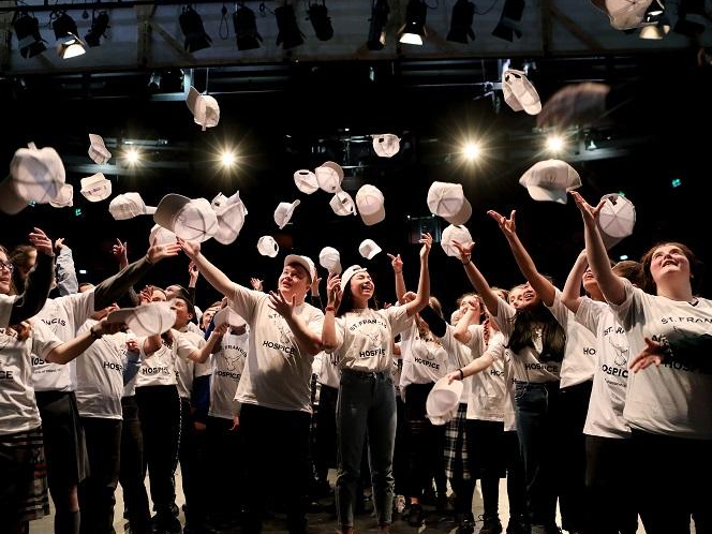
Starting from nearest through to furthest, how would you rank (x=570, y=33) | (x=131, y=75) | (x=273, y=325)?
(x=273, y=325), (x=570, y=33), (x=131, y=75)

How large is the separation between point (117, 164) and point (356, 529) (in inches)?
287

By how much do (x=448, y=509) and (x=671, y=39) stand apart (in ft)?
17.8

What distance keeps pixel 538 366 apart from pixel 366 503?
8.30 feet

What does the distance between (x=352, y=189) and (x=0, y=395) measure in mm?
7242

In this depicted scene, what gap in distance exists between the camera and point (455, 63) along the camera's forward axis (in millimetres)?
8420

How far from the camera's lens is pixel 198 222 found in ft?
11.4

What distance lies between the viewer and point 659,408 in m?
2.59

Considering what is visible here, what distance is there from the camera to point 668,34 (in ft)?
23.6

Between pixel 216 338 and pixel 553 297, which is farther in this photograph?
pixel 216 338

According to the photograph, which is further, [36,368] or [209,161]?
[209,161]

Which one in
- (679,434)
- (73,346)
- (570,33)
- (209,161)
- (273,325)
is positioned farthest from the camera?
(209,161)

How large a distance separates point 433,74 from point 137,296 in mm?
5590

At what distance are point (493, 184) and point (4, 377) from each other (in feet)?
27.6

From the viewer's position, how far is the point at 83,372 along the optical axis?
3798 mm

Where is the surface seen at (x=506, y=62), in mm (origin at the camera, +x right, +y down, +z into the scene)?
(1780, -2414, 7946)

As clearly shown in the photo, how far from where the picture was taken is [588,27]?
23.4 ft

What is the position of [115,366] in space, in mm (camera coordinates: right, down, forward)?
(-1410, 581, 3877)

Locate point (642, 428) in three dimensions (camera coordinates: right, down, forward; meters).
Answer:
(1.12, 0.63, 2.62)

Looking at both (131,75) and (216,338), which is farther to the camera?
(131,75)

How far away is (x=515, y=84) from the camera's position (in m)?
4.42

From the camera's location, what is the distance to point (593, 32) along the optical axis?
7115 millimetres

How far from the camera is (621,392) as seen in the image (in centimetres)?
312
